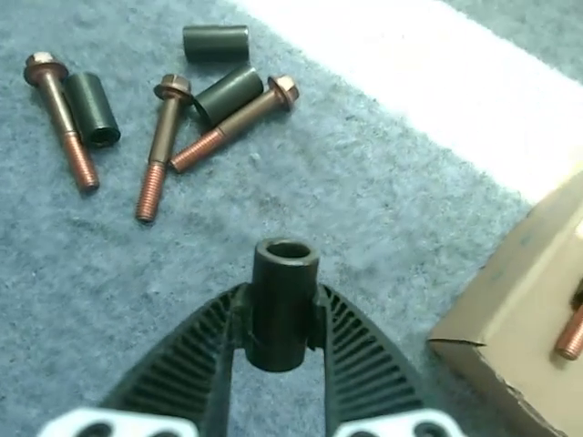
[INFO] the dark metal tube sleeve near (84, 90) width estimate: 0.02 m.
[INFO] the sleeved bolt near (282, 95) distance from lens: 0.21 m.
